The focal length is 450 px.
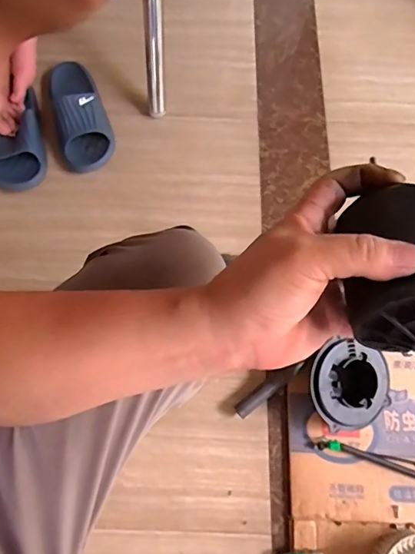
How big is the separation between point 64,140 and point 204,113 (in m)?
0.322

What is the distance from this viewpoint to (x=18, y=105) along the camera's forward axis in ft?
3.110

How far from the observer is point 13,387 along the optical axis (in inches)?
10.96

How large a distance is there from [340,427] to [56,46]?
38.17 inches

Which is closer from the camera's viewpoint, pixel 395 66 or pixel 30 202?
pixel 30 202

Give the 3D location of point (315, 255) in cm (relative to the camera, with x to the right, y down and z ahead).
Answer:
(5.4, -1.1, 23.0)

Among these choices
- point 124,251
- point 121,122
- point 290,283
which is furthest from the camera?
point 121,122

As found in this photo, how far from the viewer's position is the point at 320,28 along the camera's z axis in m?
1.159

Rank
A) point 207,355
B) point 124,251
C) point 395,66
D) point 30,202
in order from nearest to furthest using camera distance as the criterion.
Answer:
point 207,355 → point 124,251 → point 30,202 → point 395,66

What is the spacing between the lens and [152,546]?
712mm

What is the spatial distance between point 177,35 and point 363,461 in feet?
3.332

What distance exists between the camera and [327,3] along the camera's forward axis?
120.1 centimetres

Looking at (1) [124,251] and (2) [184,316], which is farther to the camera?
(1) [124,251]

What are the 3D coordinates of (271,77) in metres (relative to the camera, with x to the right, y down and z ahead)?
(0.152, -0.476, 1.072)

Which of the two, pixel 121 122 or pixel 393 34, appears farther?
pixel 393 34

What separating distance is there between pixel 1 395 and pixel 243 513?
1.911 feet

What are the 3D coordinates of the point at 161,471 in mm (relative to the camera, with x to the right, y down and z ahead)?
(-78, 325, 752)

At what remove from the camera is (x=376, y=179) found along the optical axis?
0.907 feet

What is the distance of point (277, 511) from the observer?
745mm

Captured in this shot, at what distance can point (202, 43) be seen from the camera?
3.590 ft

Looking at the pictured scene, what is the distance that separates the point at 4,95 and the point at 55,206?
267 mm

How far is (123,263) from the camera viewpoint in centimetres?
35.9

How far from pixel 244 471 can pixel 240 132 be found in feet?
2.282
